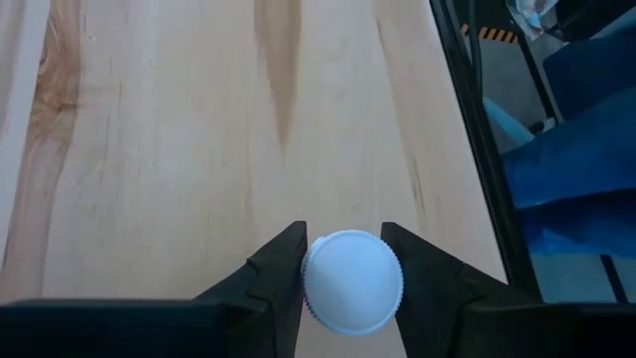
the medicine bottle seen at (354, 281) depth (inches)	3.3
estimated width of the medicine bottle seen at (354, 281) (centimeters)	2.6
